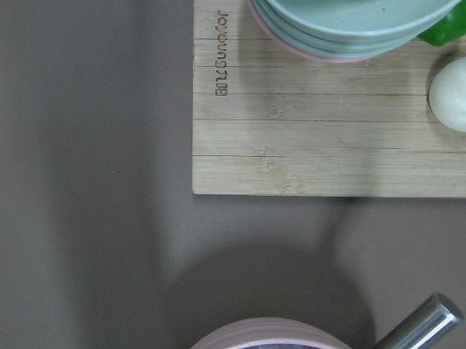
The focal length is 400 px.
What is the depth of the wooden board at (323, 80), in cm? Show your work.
Physical size ≈ 19.6 cm
Edges: (194, 79), (430, 82)
Size in the image = √((430 - 194)² + (82 - 79)²) = 236 px
Distance from the camera = focal length · physical size / size in the image = 400 · 19.6 / 236 = 33.2 cm
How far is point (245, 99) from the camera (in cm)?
33.8
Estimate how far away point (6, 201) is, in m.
0.364
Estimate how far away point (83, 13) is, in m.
0.350
